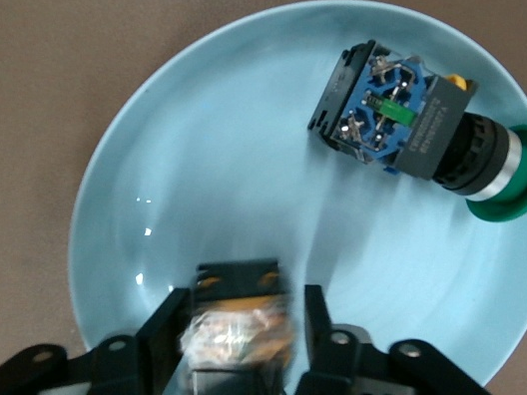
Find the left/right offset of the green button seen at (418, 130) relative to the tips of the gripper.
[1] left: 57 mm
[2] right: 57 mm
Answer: [2]
